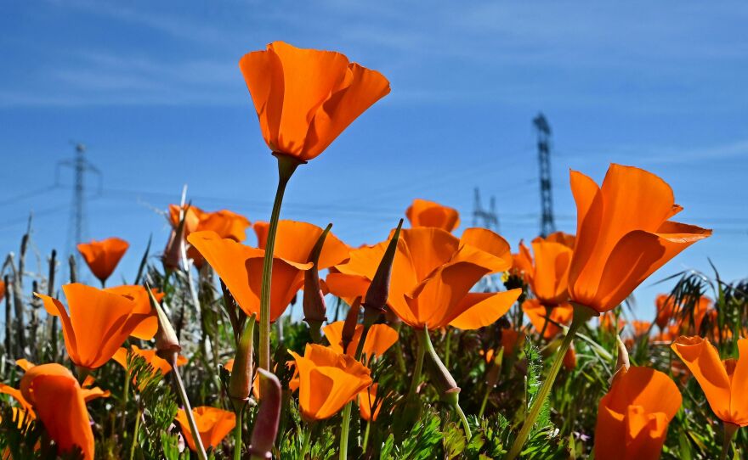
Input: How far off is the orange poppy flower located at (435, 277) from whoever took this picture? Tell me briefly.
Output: Somewhere near 17.4 inches.
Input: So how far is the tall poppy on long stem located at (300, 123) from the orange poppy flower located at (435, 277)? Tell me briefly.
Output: The distance is about 2.9 inches.
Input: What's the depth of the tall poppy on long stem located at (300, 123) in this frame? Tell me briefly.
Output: About 16.5 inches from the camera.
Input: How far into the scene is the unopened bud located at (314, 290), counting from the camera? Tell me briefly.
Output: Around 17.4 inches.
